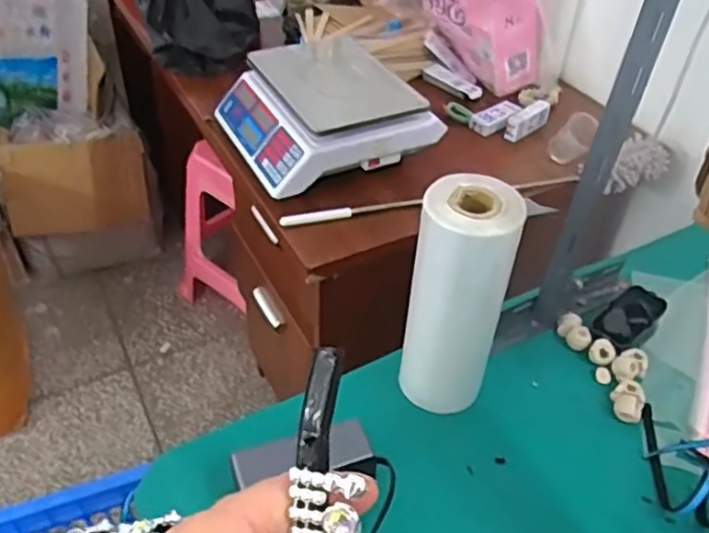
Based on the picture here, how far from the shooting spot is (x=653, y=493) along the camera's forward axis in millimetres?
661

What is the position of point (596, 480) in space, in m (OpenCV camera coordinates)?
(0.243, 0.214, 0.677)

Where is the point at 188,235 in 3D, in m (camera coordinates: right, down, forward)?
(-0.440, -0.082, 1.790)

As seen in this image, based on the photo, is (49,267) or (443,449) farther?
(49,267)

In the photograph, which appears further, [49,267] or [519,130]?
[49,267]

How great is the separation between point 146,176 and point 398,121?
102.9 cm

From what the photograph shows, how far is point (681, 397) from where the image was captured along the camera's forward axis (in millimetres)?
748

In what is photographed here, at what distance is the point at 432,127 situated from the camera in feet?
3.38

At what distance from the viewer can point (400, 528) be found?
62.2 centimetres

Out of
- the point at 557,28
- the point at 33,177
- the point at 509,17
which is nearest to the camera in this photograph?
the point at 509,17

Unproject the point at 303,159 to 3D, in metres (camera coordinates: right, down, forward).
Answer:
(-0.073, -0.153, 0.964)

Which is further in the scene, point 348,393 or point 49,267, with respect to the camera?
point 49,267

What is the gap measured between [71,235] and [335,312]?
1.08 metres

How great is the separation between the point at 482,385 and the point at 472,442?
7.4 centimetres

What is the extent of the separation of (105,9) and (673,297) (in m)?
1.69

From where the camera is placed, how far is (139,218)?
1840 mm

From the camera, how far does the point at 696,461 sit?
67.8 centimetres

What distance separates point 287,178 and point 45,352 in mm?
1073

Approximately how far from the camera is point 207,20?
1.34 meters

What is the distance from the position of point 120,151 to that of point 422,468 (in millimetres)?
1348

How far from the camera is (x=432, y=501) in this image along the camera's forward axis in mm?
652

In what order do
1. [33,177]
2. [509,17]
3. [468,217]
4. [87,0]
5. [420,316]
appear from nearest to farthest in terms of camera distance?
[468,217]
[420,316]
[509,17]
[33,177]
[87,0]

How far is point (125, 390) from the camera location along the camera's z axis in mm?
1753
